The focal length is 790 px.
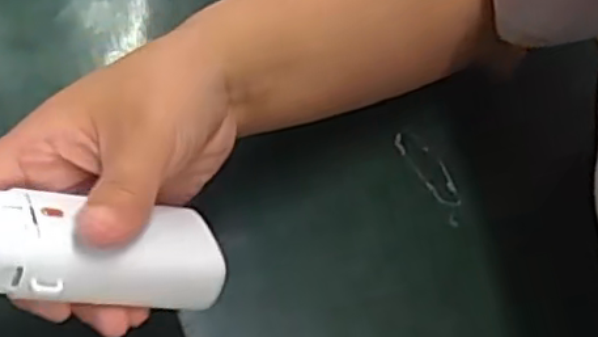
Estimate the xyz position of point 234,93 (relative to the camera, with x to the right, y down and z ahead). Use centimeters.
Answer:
(-2.8, -3.2, 33.9)

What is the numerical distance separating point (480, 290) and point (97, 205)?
20.8 centimetres

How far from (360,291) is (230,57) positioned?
0.131 metres

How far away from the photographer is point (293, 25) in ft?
1.164

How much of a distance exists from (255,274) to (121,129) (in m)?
0.117

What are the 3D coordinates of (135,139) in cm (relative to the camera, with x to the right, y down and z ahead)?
(-6.0, -1.1, 28.4)

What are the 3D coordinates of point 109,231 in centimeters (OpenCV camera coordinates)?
(-6.5, 2.1, 26.3)

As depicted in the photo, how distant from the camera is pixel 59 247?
0.262 m

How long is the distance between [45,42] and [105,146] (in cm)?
16.8

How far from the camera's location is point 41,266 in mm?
257

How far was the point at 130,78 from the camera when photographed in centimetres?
30.3

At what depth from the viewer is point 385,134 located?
17.64 inches

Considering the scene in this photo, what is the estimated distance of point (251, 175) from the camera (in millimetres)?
406

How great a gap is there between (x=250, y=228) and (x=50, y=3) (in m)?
0.181

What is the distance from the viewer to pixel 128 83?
301 millimetres

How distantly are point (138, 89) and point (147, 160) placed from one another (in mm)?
32

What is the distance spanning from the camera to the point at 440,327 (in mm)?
386

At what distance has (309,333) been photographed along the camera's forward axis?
36.6 cm
